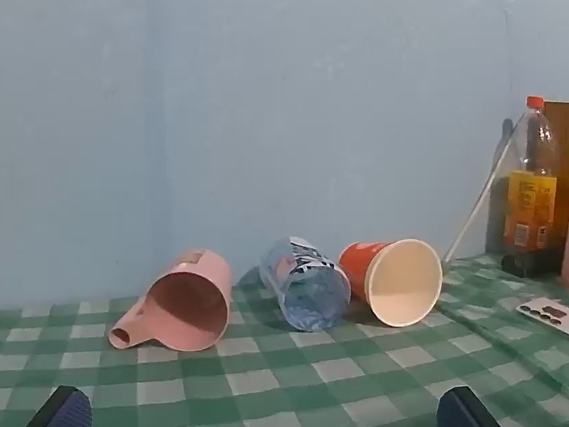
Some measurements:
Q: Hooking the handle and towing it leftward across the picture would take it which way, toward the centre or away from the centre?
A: away from the centre
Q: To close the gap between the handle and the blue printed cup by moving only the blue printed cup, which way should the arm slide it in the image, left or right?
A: left
